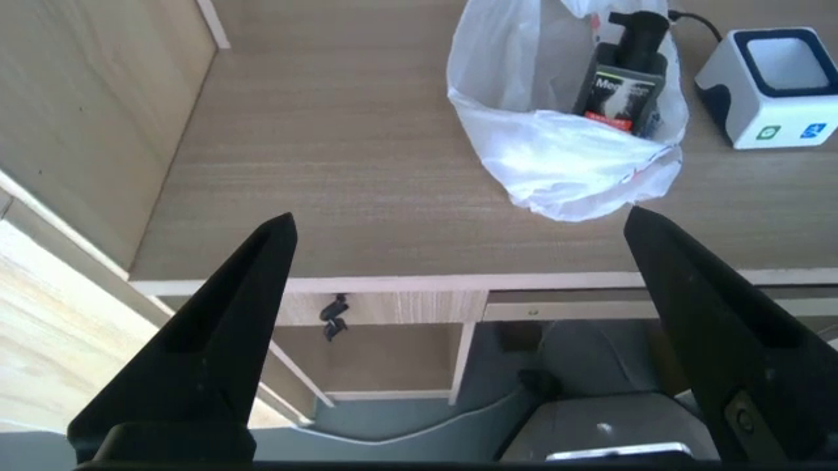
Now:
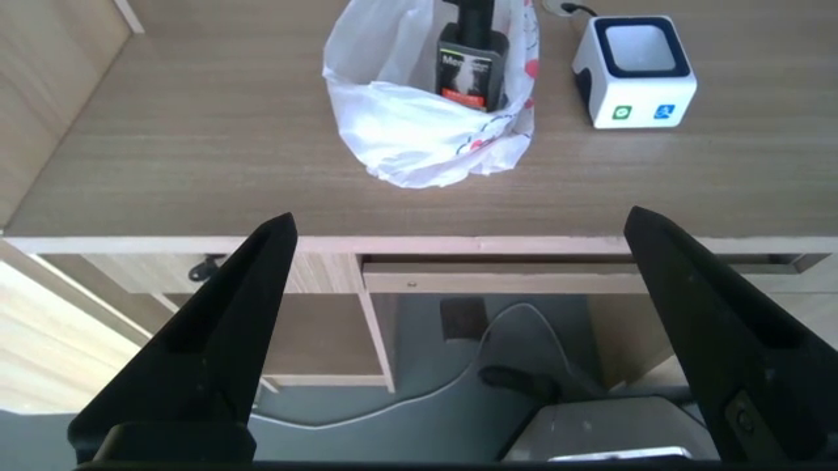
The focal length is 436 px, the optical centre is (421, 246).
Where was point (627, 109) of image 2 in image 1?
[775, 129]
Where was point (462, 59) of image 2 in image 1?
[621, 83]
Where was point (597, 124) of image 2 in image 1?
[738, 145]
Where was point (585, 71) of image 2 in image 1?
[720, 87]
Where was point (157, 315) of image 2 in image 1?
hidden
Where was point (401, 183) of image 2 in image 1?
[556, 216]
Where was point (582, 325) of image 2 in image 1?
[638, 331]
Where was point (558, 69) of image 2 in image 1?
hidden
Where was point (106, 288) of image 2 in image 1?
hidden
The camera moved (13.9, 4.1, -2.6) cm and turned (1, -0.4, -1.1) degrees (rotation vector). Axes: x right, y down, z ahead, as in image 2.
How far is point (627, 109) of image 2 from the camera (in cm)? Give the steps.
Same point in image 1: (775, 129)
Lens distortion: small
With the camera's turn undone = (775, 129) rotated by (-1, 0.4, 1.1) degrees = (781, 143)
Shift in x = 781 − 627 = 154 px
Pixels from centre = 781 − 421 = 360 px
Depth = (focal length × move right − pixels from centre × move ahead) ÷ shift = (436 × 13.9 − 360 × (-2.6)) ÷ 154 = (6060.4 − (-936)) ÷ 154 = 6996.4 ÷ 154 = 45.4 cm
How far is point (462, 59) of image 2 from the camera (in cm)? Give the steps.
Same point in image 1: (621, 83)
Lens distortion: small
With the camera's turn undone = (621, 83) rotated by (-1, 0.4, 1.1) degrees = (626, 95)
Shift in x = 626 − 462 = 164 px
Pixels from centre = 626 − 421 = 205 px
Depth = (focal length × move right − pixels from centre × move ahead) ÷ shift = (436 × 13.9 − 205 × (-2.6)) ÷ 164 = (6060.4 − (-533)) ÷ 164 = 6593.4 ÷ 164 = 40.2 cm
